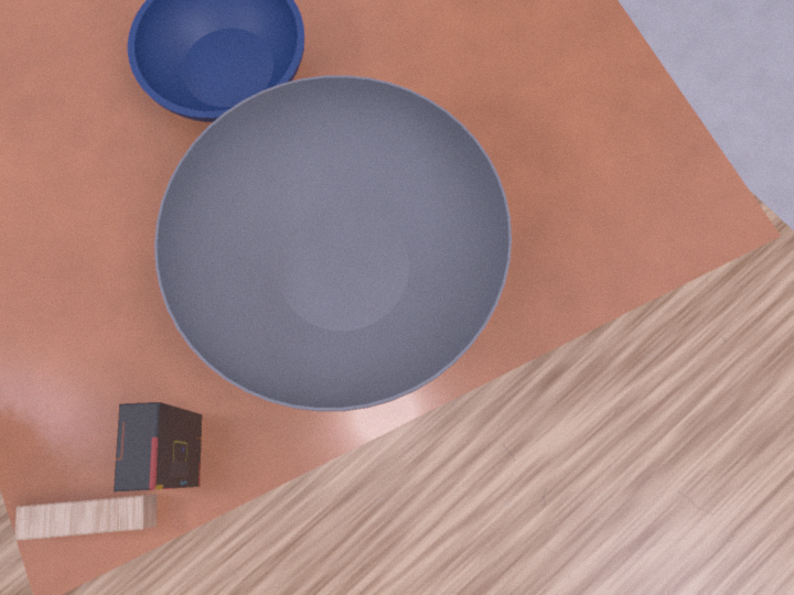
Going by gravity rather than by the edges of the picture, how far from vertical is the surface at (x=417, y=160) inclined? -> ~47 deg
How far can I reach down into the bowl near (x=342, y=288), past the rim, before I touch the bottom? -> ~5.4 centimeters
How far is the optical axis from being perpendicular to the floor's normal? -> ~75 deg
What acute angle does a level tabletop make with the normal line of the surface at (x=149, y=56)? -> ~32 deg
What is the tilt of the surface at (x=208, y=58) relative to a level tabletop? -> ~0 deg
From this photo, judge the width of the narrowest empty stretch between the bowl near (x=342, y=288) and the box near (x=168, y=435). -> ~2.4 centimeters
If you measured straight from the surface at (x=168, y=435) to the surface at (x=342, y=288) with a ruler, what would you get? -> ~11.8 centimeters
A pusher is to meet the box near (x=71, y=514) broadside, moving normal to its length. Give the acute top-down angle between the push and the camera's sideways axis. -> ~87 deg
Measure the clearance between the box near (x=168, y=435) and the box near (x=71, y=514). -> ~0.5 centimeters
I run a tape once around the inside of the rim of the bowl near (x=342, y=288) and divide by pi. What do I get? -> ~16.5 centimeters
